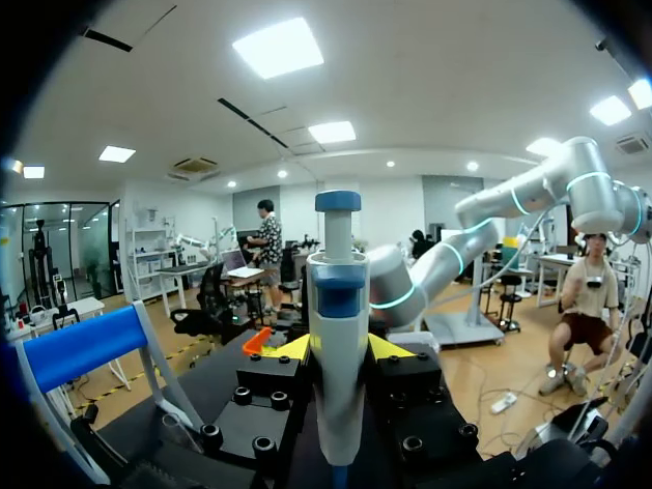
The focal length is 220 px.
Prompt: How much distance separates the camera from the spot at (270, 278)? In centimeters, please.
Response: 291.3 centimeters.

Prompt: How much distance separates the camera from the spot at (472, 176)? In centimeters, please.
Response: 453.9 centimeters.

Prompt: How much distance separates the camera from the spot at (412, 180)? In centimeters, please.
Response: 497.8 centimeters.

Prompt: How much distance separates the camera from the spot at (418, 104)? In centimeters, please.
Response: 205.4 centimeters.

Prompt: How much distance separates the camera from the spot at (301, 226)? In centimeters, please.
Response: 570.7 centimeters.

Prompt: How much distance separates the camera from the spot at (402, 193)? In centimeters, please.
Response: 505.0 centimeters.

